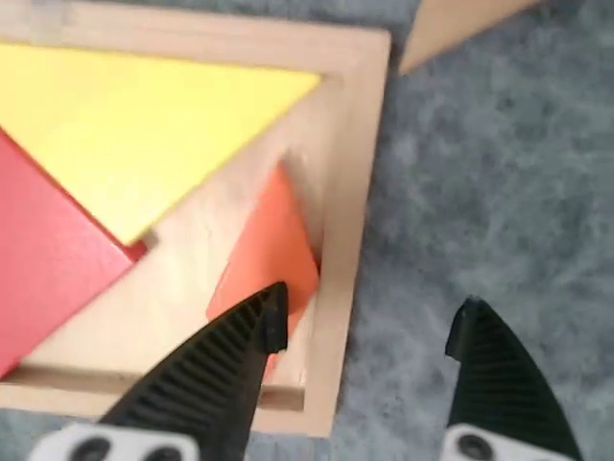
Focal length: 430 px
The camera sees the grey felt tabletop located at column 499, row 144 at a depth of 10.9 centimetres.
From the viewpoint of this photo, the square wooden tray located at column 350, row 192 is 10.7 centimetres away.
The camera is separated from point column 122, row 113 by 10.4 centimetres.
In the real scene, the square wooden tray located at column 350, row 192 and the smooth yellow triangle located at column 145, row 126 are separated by 5.2 centimetres, point to point.
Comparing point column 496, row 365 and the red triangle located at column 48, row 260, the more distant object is the red triangle located at column 48, row 260.
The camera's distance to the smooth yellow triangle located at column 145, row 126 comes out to 10.5 centimetres.
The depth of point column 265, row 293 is 11.7 centimetres.
